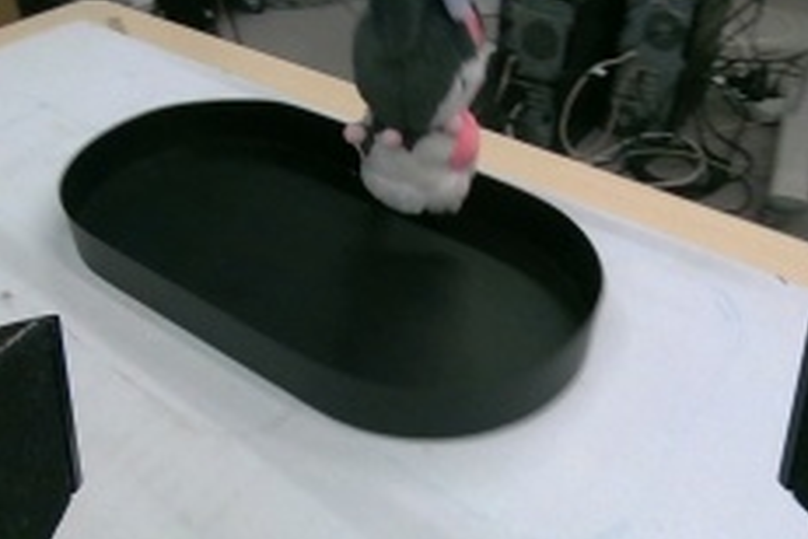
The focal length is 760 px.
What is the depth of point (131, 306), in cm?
36.9
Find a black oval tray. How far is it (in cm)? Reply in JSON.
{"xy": [410, 320], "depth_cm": 35.4}
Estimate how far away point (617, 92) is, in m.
1.698
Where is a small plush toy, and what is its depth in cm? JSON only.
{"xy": [421, 50], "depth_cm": 30.8}
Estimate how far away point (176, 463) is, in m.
0.298
